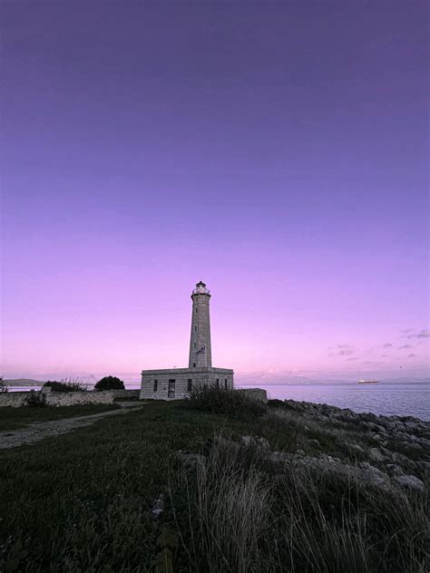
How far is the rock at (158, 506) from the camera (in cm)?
420.7
